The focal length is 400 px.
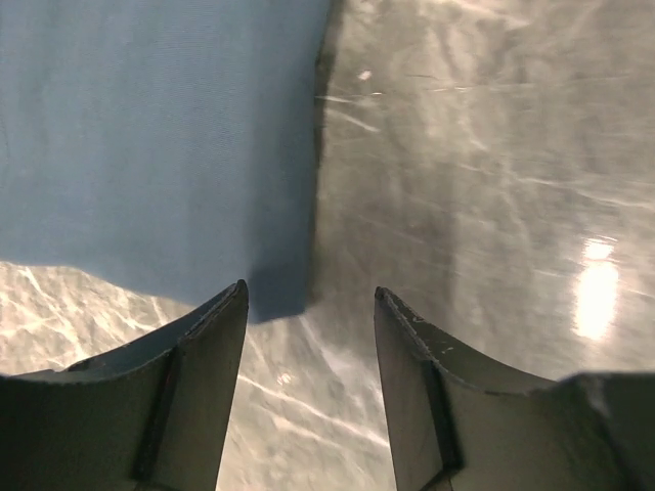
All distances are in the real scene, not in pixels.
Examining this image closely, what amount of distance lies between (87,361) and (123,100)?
0.17m

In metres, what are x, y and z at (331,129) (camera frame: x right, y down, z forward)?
(0.002, -0.050, 0.167)

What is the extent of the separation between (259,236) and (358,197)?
0.05m

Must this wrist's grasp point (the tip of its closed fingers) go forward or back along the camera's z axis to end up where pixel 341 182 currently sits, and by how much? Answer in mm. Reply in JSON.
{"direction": "forward", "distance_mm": 19}

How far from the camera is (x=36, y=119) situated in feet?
0.73

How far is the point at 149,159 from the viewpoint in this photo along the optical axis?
20.0 centimetres

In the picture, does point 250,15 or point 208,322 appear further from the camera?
point 250,15

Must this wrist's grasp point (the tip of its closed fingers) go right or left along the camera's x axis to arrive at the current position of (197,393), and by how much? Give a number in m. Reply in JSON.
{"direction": "left", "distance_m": 0.025}

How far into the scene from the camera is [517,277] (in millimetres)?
149

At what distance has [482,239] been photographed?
15.2 centimetres

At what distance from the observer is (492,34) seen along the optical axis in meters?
0.14

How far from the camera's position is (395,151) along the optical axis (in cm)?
16.0

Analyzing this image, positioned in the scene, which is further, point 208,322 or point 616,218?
point 616,218

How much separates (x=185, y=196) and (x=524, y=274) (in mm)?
154

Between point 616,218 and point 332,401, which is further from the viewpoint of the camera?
point 332,401

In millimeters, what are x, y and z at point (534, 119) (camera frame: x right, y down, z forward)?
(75, -46, 142)

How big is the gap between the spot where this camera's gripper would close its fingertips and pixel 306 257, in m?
0.03

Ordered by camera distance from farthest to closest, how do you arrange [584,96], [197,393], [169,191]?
[169,191], [584,96], [197,393]

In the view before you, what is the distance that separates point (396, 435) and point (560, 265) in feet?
0.29

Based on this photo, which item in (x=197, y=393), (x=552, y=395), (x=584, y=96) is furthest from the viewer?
(x=584, y=96)

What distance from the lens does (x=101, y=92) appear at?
206 mm

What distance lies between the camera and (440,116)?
153 mm

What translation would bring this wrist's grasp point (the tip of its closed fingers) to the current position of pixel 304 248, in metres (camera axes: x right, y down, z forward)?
(-0.004, -0.018, 0.026)

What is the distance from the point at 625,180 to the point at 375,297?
9.6 cm

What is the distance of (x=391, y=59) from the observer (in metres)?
0.16

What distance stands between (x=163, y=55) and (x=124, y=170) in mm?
60

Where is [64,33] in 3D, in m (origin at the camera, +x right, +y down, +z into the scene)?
(-0.139, -0.114, 0.211)
